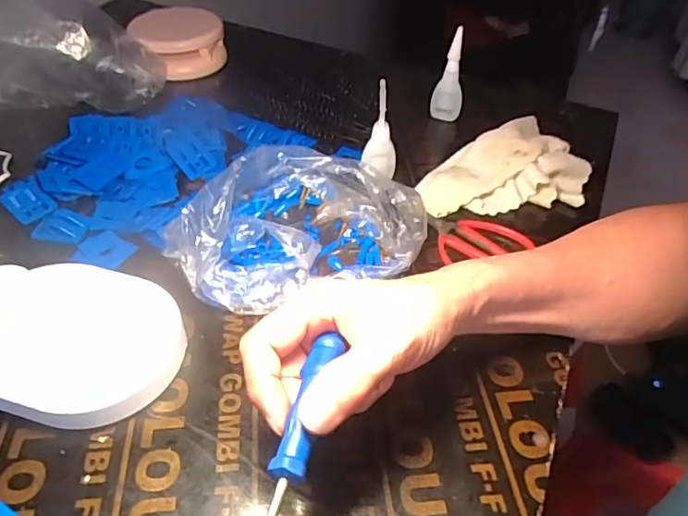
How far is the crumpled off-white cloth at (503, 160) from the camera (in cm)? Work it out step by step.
Endpoints: (415, 186), (591, 169)
Actual span ~ 18.0 cm
Span in the image = sqrt((591 - 415)**2 + (186 - 169)**2) = 177 px
Focal length ~ 540 px
Depth = focal length * actual span / span in the image = 540 * 18.0 / 177 = 54.9 cm
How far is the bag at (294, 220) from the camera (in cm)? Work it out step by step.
Endpoints: (170, 258), (413, 188)
Actual span ~ 22.1 cm
Span in the image = sqrt((413 - 170)**2 + (258 - 188)**2) = 253 px
Depth = focal length * actual span / span in the image = 540 * 22.1 / 253 = 47.2 cm
